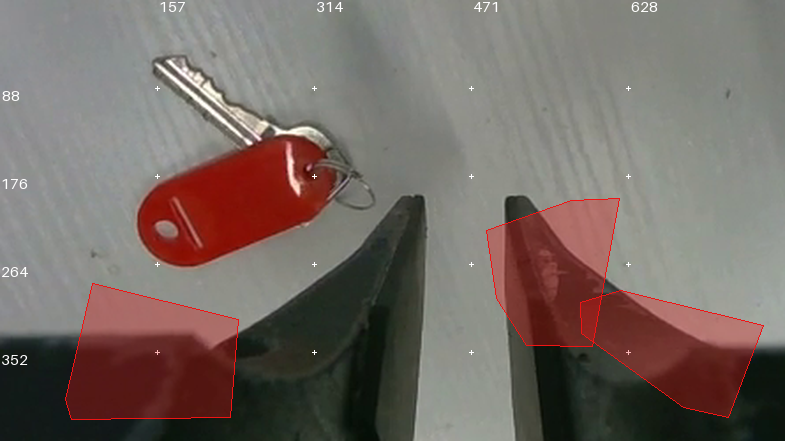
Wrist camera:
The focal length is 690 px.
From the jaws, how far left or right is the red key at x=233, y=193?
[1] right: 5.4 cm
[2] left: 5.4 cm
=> 2
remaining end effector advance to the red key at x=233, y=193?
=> 1.1 cm.
